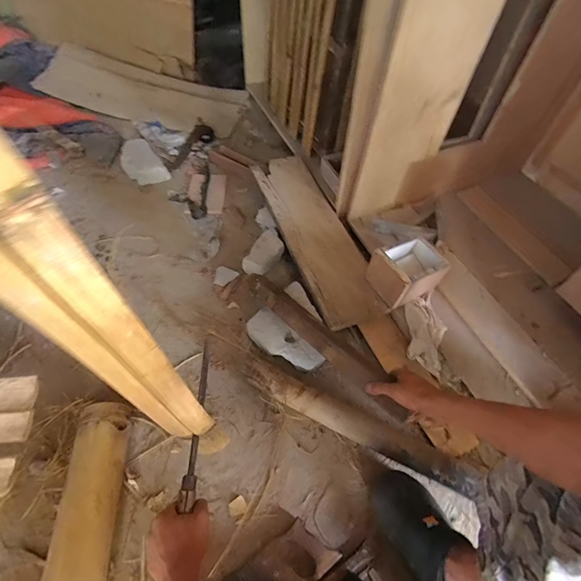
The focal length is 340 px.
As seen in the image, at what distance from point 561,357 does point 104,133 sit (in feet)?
5.589

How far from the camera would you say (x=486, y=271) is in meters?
0.975

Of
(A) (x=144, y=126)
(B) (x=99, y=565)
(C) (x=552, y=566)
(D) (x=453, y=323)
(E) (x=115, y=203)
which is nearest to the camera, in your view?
(C) (x=552, y=566)

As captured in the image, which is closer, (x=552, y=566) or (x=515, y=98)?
(x=552, y=566)

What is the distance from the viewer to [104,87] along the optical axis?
1.445m

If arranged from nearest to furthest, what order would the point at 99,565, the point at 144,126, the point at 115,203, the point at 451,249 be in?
the point at 99,565, the point at 451,249, the point at 115,203, the point at 144,126

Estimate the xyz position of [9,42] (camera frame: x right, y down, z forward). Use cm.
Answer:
(-128.1, -113.3, 156.3)

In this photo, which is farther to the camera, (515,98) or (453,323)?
(515,98)

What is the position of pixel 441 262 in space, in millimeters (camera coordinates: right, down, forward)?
(384, -72, 870)

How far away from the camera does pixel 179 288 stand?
98.4cm

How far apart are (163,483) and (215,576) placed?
198 millimetres

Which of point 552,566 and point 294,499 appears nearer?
point 552,566

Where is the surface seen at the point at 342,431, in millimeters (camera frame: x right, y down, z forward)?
(112, 306, 742)

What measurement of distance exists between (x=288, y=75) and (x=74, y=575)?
1.397m

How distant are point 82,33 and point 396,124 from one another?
1.919 m

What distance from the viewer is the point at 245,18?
1346 mm

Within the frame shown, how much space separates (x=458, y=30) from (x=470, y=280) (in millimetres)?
590

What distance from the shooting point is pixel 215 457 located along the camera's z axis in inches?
28.85

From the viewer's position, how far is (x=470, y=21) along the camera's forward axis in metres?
0.718

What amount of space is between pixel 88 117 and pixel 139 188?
20.30 inches

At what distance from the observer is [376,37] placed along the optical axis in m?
0.708

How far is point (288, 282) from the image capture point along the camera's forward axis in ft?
3.393

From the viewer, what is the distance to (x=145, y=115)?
4.849 feet
